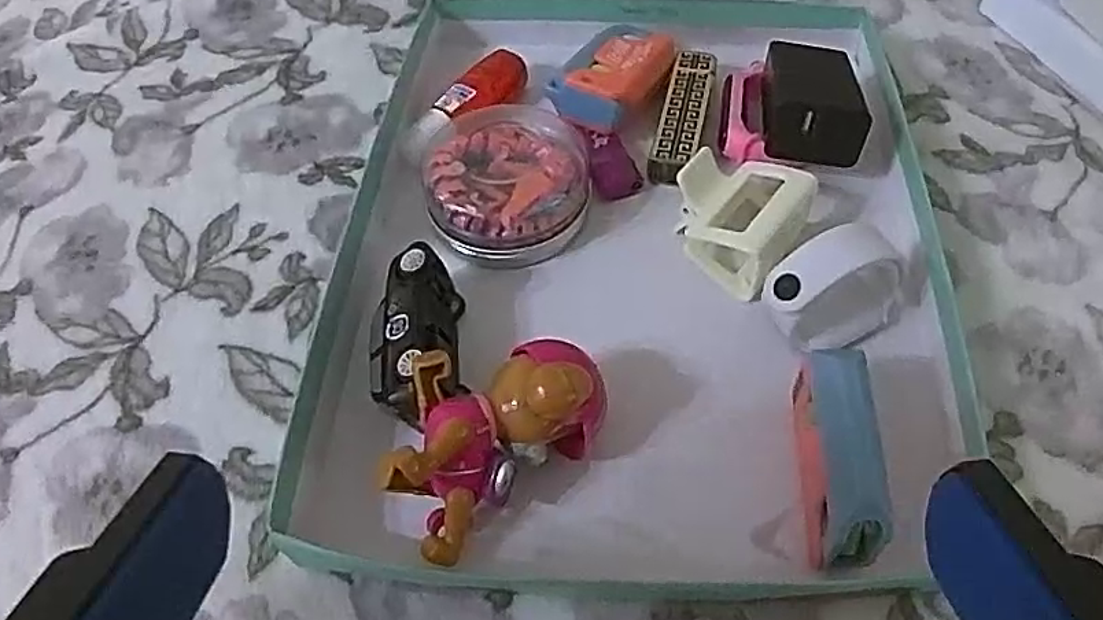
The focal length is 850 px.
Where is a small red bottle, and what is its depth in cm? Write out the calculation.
Pixel: (482, 81)
Edges: (413, 124), (526, 63)
Apparent span = √((526 - 413)² + (124 - 63)²) = 128 px
Physical span ≈ 6.2 cm
Distance = focal length × physical span / apparent span = 850 × 6.2 / 128 = 41.2 cm
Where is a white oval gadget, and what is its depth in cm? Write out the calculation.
Pixel: (838, 291)
Edges: (782, 331), (893, 248)
Apparent span = √((893 - 782)² + (331 - 248)²) = 139 px
Physical span ≈ 4.9 cm
Distance = focal length × physical span / apparent span = 850 × 4.9 / 139 = 30.0 cm
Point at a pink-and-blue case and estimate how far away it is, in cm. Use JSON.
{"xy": [838, 462], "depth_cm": 23.7}
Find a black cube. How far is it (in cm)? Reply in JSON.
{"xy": [814, 106], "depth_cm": 33.1}
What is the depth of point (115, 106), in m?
0.430
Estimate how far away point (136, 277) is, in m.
0.345
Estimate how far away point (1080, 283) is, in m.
0.321
